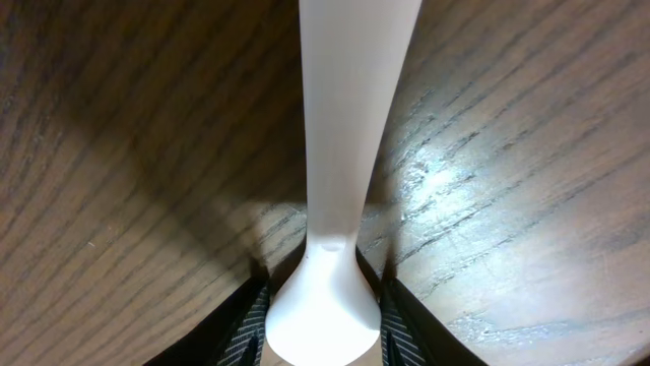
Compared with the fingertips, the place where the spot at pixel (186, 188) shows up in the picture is higher.
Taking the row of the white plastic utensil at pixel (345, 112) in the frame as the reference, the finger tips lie below it.
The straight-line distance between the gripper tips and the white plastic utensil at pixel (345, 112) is 5.8 centimetres.
